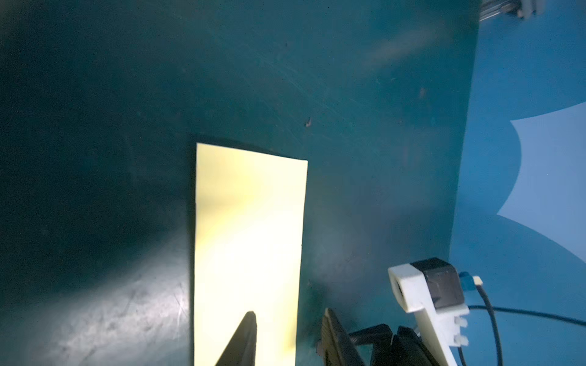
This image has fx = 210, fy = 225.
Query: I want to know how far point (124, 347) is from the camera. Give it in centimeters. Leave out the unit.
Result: 11.7
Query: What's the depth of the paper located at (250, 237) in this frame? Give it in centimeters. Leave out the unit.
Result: 15.9
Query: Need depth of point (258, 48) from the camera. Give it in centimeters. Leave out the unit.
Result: 14.8
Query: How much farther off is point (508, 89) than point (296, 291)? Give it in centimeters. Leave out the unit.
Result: 24.8
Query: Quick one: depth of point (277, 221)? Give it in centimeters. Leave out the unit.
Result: 17.2
